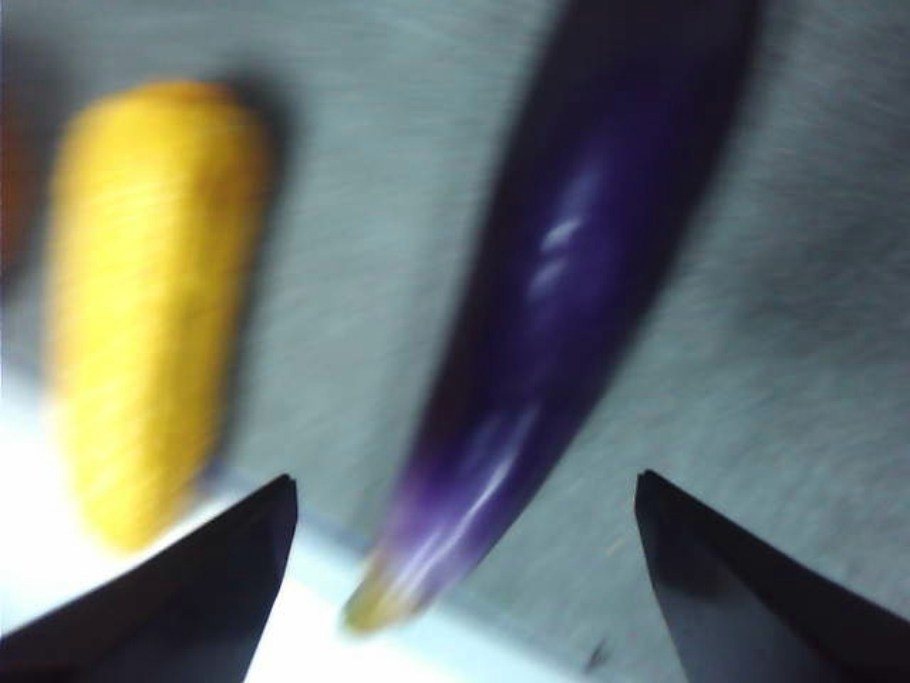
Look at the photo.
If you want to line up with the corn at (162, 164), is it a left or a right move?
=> To bring the tool in line with the corn at (162, 164), nudge it left.
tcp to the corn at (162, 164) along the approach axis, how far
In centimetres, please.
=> Looking down the gripper's axis, the fingertips are behind the corn at (162, 164) by 6.8 cm.
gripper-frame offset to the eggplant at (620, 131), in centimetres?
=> The fingertips will meet the eggplant at (620, 131) after a gripper-frame move of 3.4 cm right, 6.3 cm up and 4.9 cm forward.
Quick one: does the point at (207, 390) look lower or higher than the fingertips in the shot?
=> The point at (207, 390) is higher in the shot.
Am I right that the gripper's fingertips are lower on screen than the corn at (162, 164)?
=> Yes.
